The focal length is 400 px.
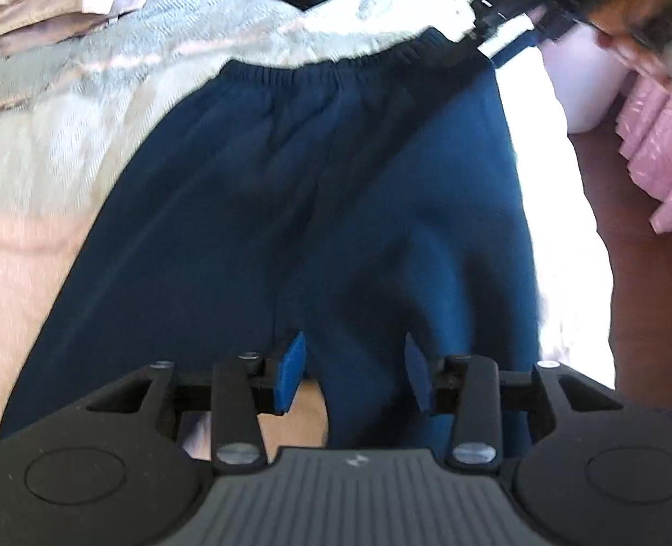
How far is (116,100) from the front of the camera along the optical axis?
444mm

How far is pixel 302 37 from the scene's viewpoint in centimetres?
42.7

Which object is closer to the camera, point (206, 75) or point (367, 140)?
point (367, 140)

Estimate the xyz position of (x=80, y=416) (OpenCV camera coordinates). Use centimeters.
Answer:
(-5.3, 3.0, 6.6)

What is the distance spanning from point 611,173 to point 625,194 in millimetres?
75

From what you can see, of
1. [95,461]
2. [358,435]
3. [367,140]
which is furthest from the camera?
[367,140]

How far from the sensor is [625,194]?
882mm

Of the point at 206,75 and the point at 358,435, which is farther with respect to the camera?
the point at 206,75

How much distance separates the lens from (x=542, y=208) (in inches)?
11.78

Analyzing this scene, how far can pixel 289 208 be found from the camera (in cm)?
31.5

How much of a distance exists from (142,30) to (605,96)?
1079 mm

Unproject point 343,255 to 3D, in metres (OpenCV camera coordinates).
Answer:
(0.005, -0.013, 0.282)

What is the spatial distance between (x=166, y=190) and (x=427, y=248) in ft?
0.793

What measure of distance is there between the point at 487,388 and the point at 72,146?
0.548 m

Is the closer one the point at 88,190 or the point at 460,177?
the point at 460,177

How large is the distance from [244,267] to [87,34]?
0.595m

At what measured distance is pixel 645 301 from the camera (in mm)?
778

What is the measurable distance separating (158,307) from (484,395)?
0.281 metres

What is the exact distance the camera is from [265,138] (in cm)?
34.6

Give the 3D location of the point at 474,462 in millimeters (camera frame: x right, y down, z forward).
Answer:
(23, 33, 59)

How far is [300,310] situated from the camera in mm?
277

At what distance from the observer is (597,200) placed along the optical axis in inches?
35.09

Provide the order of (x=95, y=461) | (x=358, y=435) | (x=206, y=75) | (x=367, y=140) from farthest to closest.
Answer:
(x=206, y=75) > (x=367, y=140) > (x=358, y=435) > (x=95, y=461)
